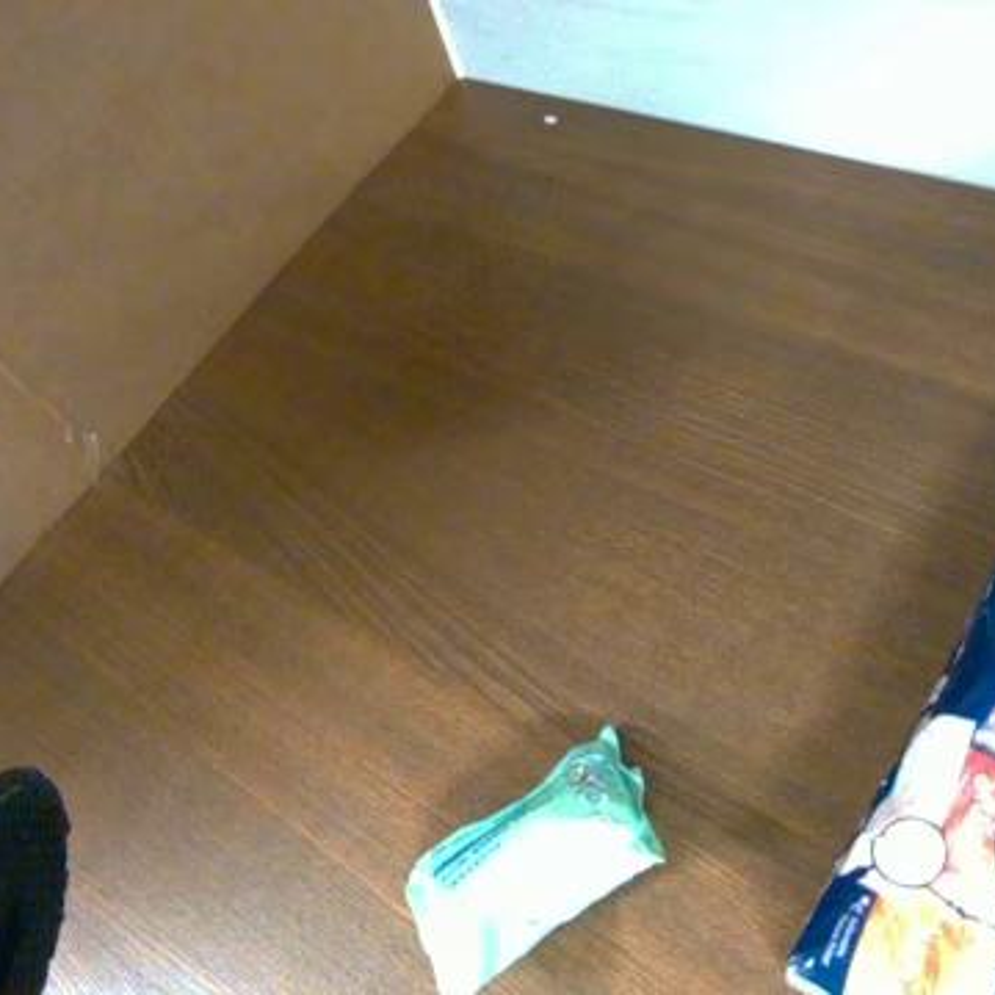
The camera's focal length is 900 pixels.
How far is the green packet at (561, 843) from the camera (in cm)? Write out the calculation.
Actual span ~ 11.3 cm
Opposite edges: (422, 940), (642, 787)
Apparent span = sqrt((642 - 422)**2 + (940 - 787)**2) = 268 px
Depth = focal length * actual span / apparent span = 900 * 11.3 / 268 = 37.9 cm
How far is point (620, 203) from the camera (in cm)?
62.2
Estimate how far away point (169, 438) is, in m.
0.610
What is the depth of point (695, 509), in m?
0.485
